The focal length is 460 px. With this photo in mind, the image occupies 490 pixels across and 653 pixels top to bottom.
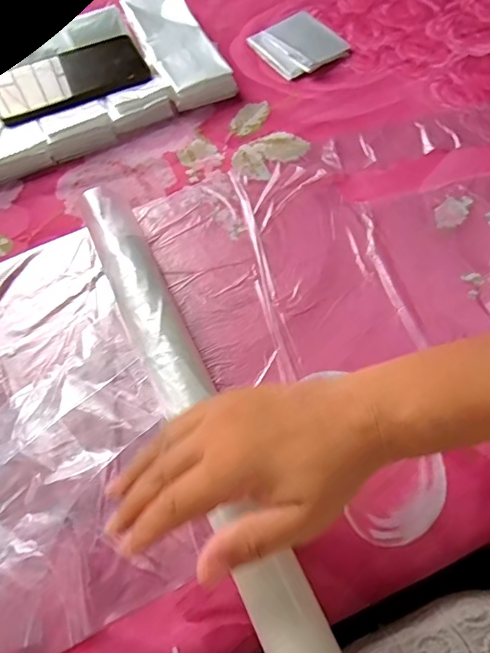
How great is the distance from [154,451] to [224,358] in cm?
13.3

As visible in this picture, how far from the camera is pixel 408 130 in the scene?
1.476 ft

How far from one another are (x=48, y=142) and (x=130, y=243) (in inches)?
6.52

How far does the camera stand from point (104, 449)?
0.336m

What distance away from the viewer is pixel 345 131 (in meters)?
0.453

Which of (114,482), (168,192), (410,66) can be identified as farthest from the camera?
(410,66)

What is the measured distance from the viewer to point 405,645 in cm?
29.2

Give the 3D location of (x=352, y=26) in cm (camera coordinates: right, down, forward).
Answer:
(12.3, -34.3, 51.6)

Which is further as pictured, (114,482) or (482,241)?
(482,241)

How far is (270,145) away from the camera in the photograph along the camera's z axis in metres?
0.452

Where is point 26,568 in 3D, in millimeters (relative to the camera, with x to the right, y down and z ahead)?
(-144, 160, 306)

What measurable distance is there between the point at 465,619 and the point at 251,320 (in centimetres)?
24.9

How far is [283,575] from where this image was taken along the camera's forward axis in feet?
0.902

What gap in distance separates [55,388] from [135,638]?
0.178 m

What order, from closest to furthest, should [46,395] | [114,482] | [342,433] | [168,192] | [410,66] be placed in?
[342,433] < [114,482] < [46,395] < [168,192] < [410,66]

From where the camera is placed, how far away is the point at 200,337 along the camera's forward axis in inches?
14.66

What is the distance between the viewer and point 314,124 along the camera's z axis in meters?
0.459

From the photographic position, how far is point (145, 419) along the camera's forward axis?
343mm

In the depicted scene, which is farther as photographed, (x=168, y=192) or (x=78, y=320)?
(x=168, y=192)

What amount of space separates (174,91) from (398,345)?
332mm

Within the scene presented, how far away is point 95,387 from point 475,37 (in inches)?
21.02

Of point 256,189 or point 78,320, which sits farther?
point 256,189

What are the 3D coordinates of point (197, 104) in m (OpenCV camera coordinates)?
(-0.049, -0.232, 0.475)
